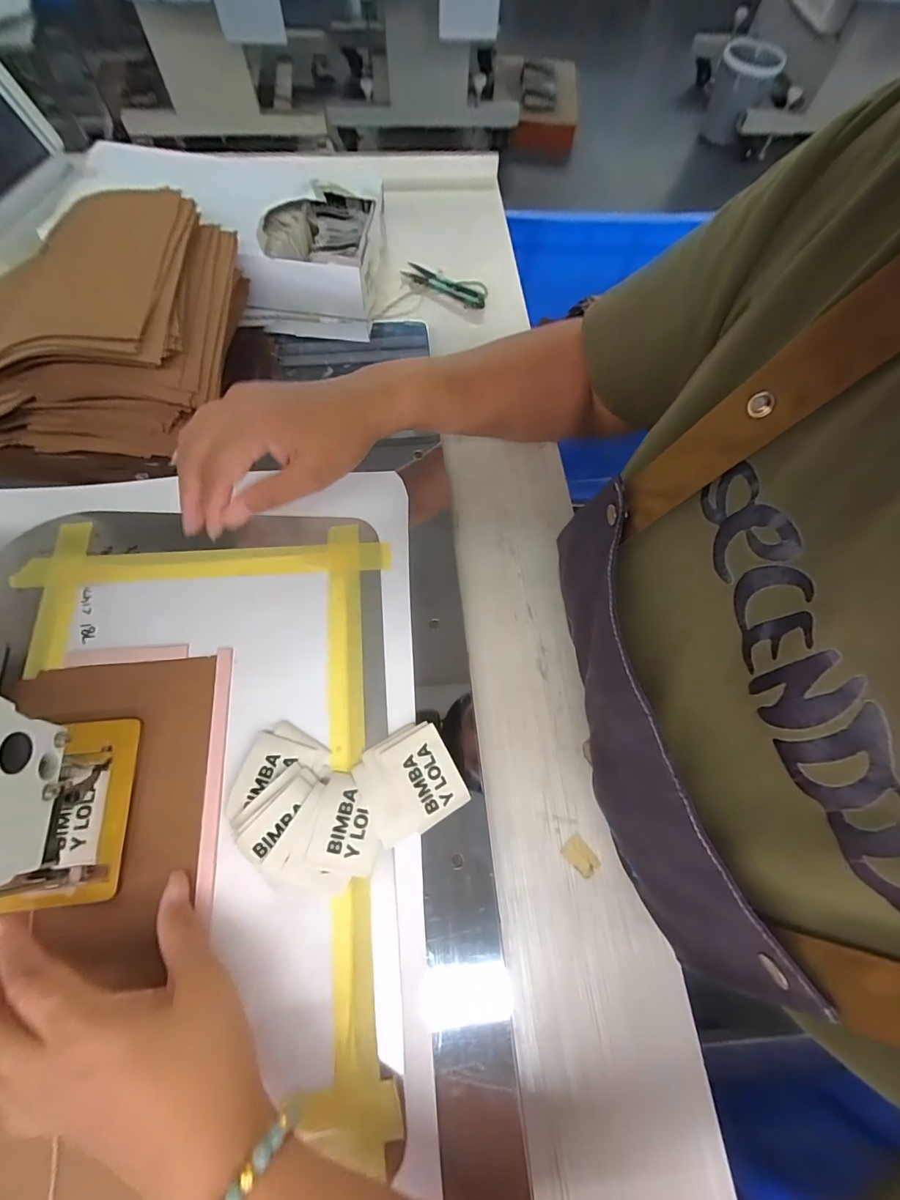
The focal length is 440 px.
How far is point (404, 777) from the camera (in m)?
0.289
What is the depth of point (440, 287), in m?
0.478
